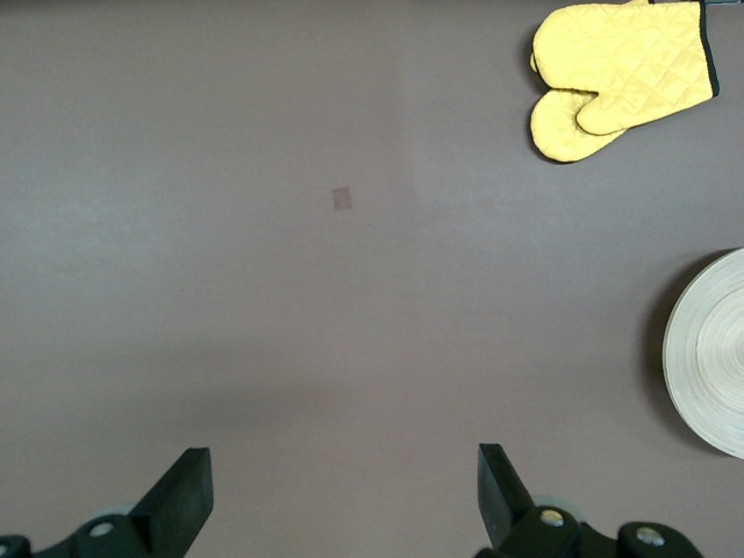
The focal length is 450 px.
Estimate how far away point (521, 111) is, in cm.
60.7
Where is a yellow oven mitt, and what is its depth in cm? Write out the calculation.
Location: (617, 74)
Edges: (543, 78), (708, 48)
Apparent size = sqrt((708 - 543)^2 + (78 - 48)^2) = 168 px
Actual size: about 21.8 cm
Depth = focal length * actual size / apparent size = 450 * 21.8 / 168 = 58.4 cm
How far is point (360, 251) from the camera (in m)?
0.614
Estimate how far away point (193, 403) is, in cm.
62.4
